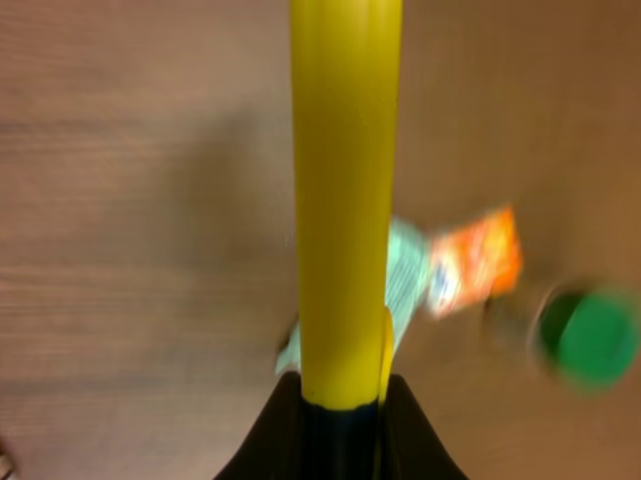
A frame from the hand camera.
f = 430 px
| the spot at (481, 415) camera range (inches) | 14 |
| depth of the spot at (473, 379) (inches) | 14 |
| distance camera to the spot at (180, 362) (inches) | 12 |
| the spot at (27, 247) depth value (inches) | 11 |
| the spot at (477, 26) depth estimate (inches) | 12 |
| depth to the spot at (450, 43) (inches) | 12 |
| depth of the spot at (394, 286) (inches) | 11 |
